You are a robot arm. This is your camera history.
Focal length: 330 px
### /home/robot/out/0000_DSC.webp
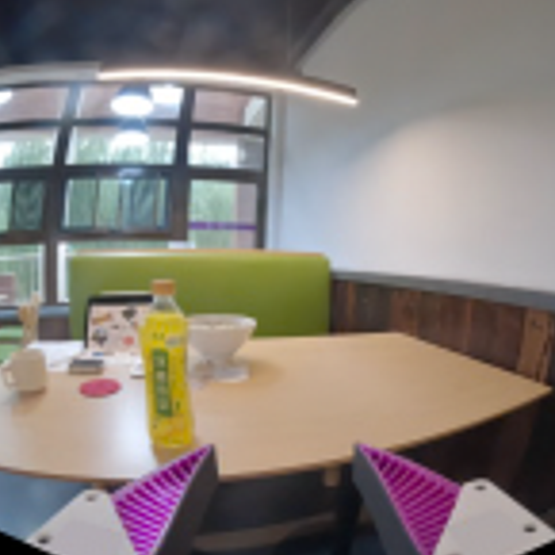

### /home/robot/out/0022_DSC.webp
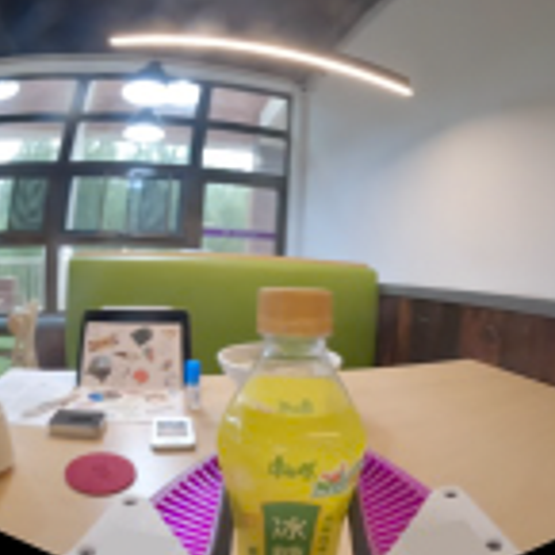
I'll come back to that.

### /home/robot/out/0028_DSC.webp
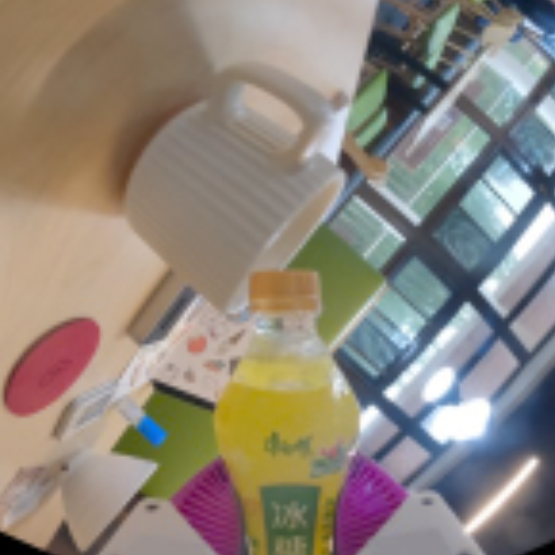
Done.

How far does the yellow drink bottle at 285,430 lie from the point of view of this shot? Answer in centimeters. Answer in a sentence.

The yellow drink bottle at 285,430 has a depth from the camera of 9.1 cm.

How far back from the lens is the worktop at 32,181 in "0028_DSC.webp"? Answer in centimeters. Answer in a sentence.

Measured from the camera, the worktop at 32,181 in "0028_DSC.webp" is 10.1 cm away.

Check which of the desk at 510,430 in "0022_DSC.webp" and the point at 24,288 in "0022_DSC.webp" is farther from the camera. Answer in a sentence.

Of the desk at 510,430 in "0022_DSC.webp" and the point at 24,288 in "0022_DSC.webp", the one sitting further away is the point at 24,288 in "0022_DSC.webp".

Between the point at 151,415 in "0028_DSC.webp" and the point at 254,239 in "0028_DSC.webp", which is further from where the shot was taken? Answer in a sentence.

From the camera's viewpoint, the farther of the point at 254,239 in "0028_DSC.webp" and the point at 151,415 in "0028_DSC.webp" is the point at 151,415 in "0028_DSC.webp".

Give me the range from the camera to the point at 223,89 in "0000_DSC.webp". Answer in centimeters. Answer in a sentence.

Along the camera's viewing axis, the point at 223,89 in "0000_DSC.webp" is 337.2 cm out.

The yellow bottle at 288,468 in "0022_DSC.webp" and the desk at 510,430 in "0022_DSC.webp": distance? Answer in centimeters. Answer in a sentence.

The 3D distance between the yellow bottle at 288,468 in "0022_DSC.webp" and the desk at 510,430 in "0022_DSC.webp" comes to 55.2 cm.

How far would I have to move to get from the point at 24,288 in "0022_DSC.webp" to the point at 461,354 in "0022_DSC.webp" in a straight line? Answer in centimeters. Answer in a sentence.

From the point at 24,288 in "0022_DSC.webp" to the point at 461,354 in "0022_DSC.webp" it is 351.5 cm.

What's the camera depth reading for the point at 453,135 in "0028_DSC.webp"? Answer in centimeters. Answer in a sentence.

Relative to the camera, the point at 453,135 in "0028_DSC.webp" sits at a depth of 292.1 cm.

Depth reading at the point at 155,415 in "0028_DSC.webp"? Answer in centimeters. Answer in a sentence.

From where the picture was taken, the point at 155,415 in "0028_DSC.webp" is about 121.2 cm away.

